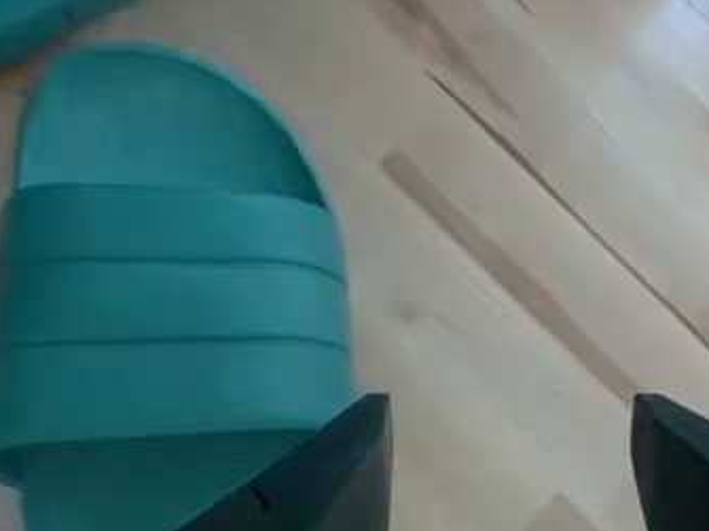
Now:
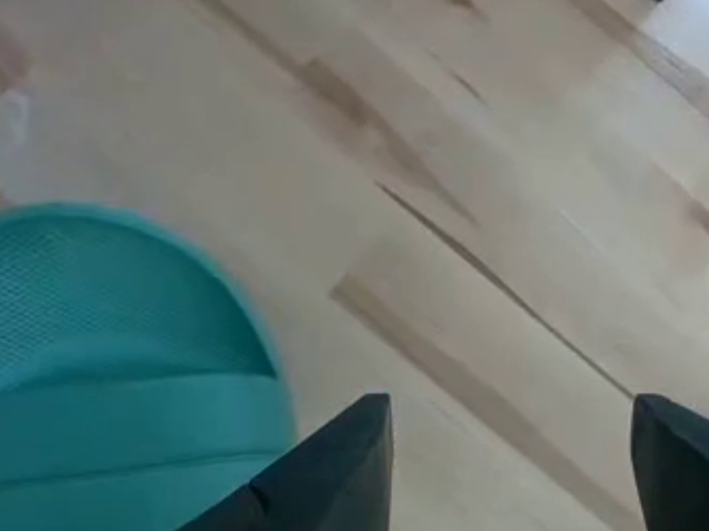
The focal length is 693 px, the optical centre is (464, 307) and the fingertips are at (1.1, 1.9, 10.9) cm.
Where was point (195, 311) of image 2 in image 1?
[258, 149]
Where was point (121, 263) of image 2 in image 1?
[195, 101]
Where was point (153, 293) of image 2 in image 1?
[222, 131]
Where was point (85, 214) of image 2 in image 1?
[165, 54]
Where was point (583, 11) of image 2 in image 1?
out of view
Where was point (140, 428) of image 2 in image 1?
[208, 230]
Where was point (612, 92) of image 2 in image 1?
[647, 16]
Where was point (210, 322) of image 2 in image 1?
[272, 158]
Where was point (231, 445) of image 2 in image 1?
[285, 256]
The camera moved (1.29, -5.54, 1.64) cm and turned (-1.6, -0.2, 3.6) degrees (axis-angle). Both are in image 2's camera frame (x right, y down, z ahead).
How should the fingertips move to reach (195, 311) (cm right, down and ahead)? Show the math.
In image 1: (258, 149)
Lens distortion: small
Without the rotation = (258, 149) rotated by (1.6, 0.2, -3.6) degrees = (249, 142)
Parallax in y = 142 - 311 = -169 px
Pixels from centre = 142 - 307 = -165 px
Depth = (focal length × move down - pixels from centre × move ahead) / parallax = (693 × (-5.54) - (-165) × 1.64) / (-169) = (-3839.22 - (-270.6)) / (-169) = -3568.62 / (-169) = 21.1 cm
Right of the camera = (x - centre x) × depth / focal length = (195 - 464) × 21.1 / 693 = -8.2 cm
Down from the camera = (y - centre y) × depth / focal length = (311 - 307) × 21.1 / 693 = 0.1 cm
From the fingertips = (right, down, depth) - fingertips = (-8.2, 0.1, 21.1) - (1.1, 1.9, 10.9) = (-9.3, -1.8, 10.2) cm
Would the fingertips close on that exact spot? no
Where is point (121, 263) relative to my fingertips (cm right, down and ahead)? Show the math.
In image 1: (195, 101)
Lens distortion: small
Without the rotation = (195, 101) rotated by (1.6, 0.2, -3.6) degrees = (182, 97)
Parallax in y = 97 - 263 = -166 px
Pixels from centre = 97 - 307 = -210 px
Depth = (focal length × move down - pixels from centre × move ahead) / parallax = (693 × (-5.54) - (-210) × 1.64) / (-166) = (-3839.22 - (-344.4)) / (-166) = -3494.82 / (-166) = 21.1 cm
Right of the camera = (x - centre x) × depth / focal length = (121 - 464) × 21.1 / 693 = -10.4 cm
Down from the camera = (y - centre y) × depth / focal length = (263 - 307) × 21.1 / 693 = -1.3 cm
From the fingertips = (right, down, depth) - fingertips = (-10.4, -1.3, 21.1) - (1.1, 1.9, 10.9) = (-11.5, -3.2, 10.2) cm
Would the fingertips close on that exact spot? no
